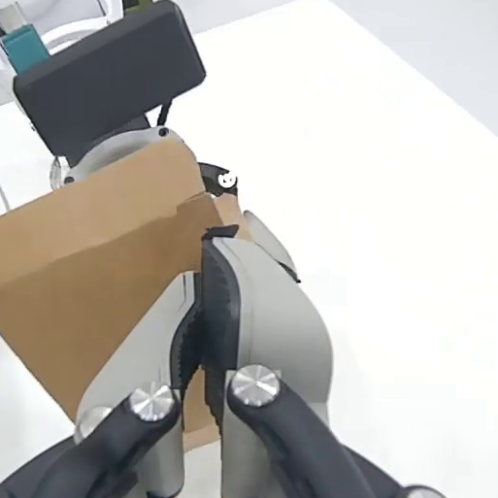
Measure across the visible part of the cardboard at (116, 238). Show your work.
True span ~ 8.4 cm
Opposite edges: (6, 342), (197, 163)
Span in pixels = sqrt((197 - 6)**2 + (342 - 163)**2) = 262 px
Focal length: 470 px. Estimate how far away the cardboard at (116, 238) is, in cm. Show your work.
Distance = focal length * true span / span in pixels = 470 * 8.4 / 262 = 15.1 cm
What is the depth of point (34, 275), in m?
0.143
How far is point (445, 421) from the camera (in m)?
0.288
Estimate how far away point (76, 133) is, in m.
0.191
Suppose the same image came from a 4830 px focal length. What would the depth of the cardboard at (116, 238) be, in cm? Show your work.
Distance = focal length * true span / span in pixels = 4830 * 8.4 / 262 = 154.9 cm
